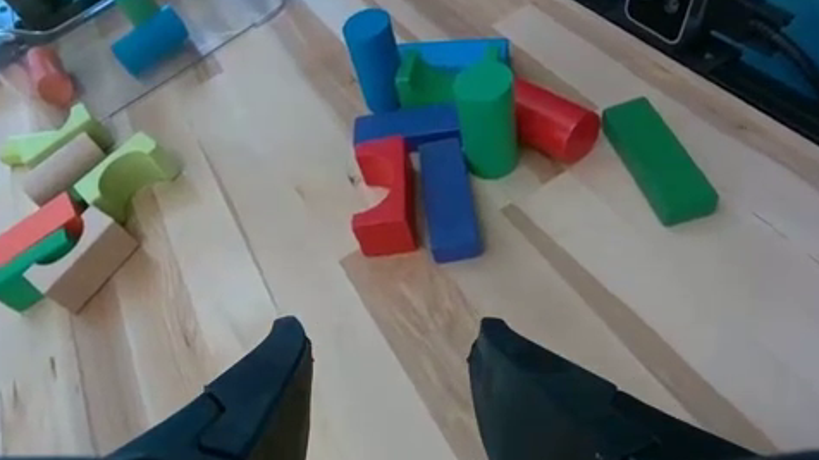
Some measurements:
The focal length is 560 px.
<question>If the image is split into two equal columns numbered 0 and 1 from the left, which holds the green bar at pixel 659,159, column 0 or column 1?</question>
<answer>column 1</answer>
<question>Two claims: the green bar at pixel 659,159 is to the left of the blue bar at pixel 444,197, or the green bar at pixel 659,159 is to the right of the blue bar at pixel 444,197, from the camera's view. Which direction appears in the true claim: right or left?</question>
<answer>right</answer>
<question>Turned upside down, would this picture show the blue bar at pixel 444,197 on the gripper's right?</question>
<answer>no</answer>
